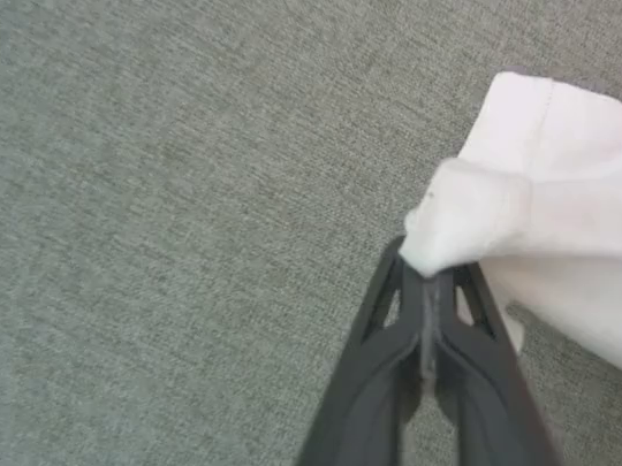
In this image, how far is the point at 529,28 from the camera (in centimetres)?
16.5

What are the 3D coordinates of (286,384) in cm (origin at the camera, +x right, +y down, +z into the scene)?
(-0.5, 3.8, 15.5)

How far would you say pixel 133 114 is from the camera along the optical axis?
0.155m

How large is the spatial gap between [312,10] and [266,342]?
0.298ft

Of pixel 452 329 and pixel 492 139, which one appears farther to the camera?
pixel 492 139

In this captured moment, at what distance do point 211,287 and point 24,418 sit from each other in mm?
50

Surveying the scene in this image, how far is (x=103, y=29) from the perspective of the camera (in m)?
0.156

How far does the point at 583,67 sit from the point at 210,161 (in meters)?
0.116

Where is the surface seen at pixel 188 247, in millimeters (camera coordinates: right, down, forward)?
(-30, 3, 154)

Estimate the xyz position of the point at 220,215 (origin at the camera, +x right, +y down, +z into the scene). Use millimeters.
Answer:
(-22, -5, 155)

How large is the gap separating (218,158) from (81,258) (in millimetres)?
39

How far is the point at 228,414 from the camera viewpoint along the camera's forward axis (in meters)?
0.155

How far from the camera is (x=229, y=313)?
6.08 inches

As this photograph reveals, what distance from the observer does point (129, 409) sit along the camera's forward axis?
0.154m

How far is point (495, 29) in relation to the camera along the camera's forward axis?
0.538 ft

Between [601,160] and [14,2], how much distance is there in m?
0.158

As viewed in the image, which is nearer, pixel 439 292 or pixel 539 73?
pixel 439 292

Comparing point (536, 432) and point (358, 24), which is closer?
point (536, 432)

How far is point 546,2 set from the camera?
0.167 metres

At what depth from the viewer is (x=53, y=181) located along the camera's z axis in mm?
154

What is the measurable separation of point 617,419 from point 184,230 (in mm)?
132
